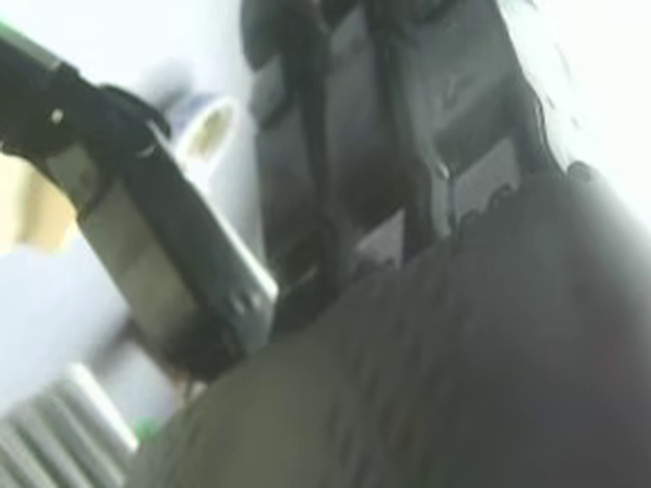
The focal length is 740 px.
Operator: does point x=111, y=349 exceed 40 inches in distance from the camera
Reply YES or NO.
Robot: NO
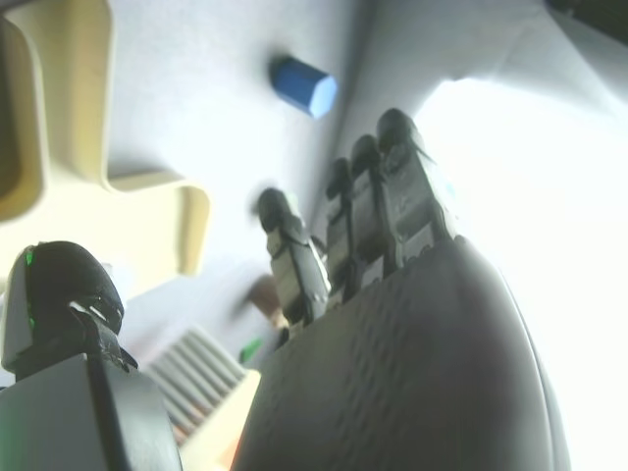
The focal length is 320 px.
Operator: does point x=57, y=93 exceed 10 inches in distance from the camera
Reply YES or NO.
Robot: NO
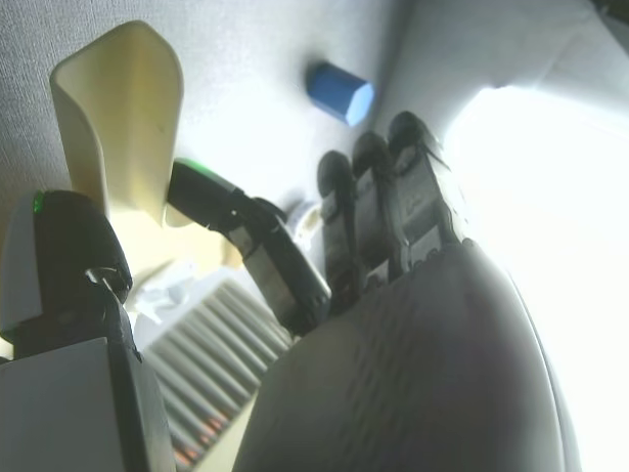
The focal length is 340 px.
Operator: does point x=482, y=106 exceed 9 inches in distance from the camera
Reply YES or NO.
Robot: YES
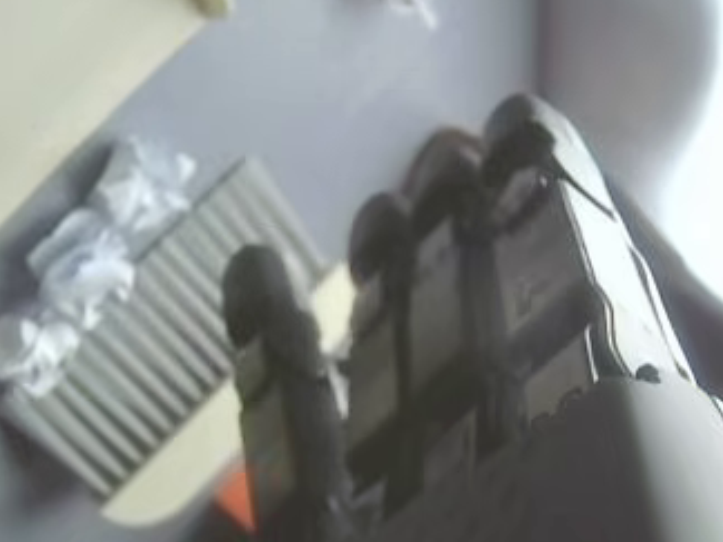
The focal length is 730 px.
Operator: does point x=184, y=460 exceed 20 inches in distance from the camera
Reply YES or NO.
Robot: NO
